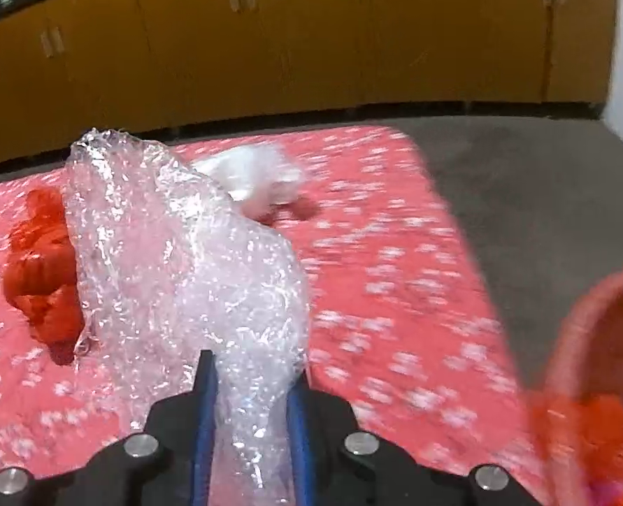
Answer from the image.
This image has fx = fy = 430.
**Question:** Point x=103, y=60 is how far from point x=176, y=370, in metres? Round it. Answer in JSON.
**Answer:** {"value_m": 1.67}

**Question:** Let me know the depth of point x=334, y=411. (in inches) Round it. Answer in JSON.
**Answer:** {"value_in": 4}

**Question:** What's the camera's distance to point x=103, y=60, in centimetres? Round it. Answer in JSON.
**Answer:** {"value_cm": 139}

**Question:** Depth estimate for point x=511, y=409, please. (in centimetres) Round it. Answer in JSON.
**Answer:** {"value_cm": 19}

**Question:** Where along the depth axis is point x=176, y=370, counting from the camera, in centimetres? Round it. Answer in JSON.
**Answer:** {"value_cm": 12}

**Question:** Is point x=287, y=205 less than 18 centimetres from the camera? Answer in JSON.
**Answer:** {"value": false}

